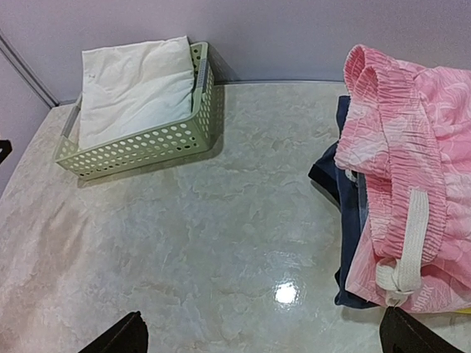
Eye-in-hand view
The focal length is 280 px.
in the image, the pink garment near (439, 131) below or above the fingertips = Above
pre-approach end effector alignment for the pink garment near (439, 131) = Right: 5.4 in / up: 1.9 in
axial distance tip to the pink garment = 4.8 in
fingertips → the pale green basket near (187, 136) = 13.5 in
